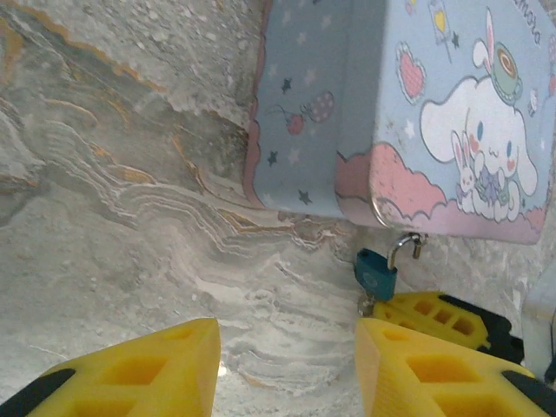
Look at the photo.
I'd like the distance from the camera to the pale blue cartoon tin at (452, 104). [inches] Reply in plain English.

From where the picture was taken, the pale blue cartoon tin at (452, 104) is about 4.9 in away.

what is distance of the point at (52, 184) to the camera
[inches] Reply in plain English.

From the viewpoint of this photo, the point at (52, 184) is 4.4 in away.

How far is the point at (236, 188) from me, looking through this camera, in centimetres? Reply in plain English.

The point at (236, 188) is at a depth of 15.6 cm.

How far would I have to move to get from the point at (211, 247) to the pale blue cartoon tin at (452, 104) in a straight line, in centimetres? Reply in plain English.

The point at (211, 247) and the pale blue cartoon tin at (452, 104) are 11.2 cm apart.

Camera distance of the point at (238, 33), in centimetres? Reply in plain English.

Looking through the camera, the point at (238, 33) is about 15.2 cm away.

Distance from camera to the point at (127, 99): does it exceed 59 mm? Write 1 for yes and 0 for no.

1

